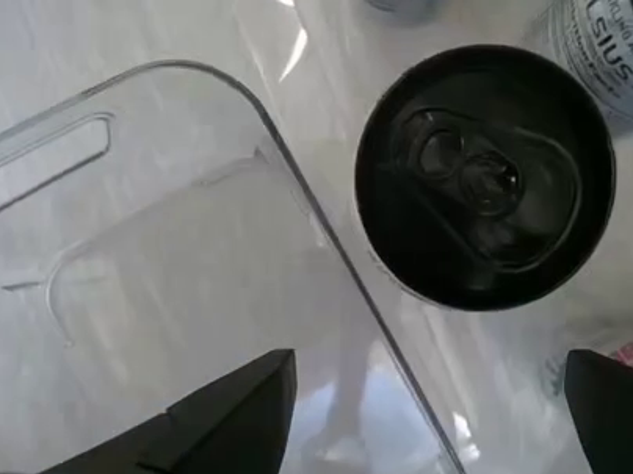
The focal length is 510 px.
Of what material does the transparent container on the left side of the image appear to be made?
The container appears to be made of clear plastic.
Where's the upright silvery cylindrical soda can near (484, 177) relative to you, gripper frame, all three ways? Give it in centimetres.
1.2 right, 3.8 up, 2.6 forward
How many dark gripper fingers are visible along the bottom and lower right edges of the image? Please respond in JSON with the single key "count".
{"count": 2}
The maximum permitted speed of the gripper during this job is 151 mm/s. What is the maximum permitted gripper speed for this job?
The maximum permitted gripper speed is 151 mm/s.
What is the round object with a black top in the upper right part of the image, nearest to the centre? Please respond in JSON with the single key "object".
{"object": "drink can"}
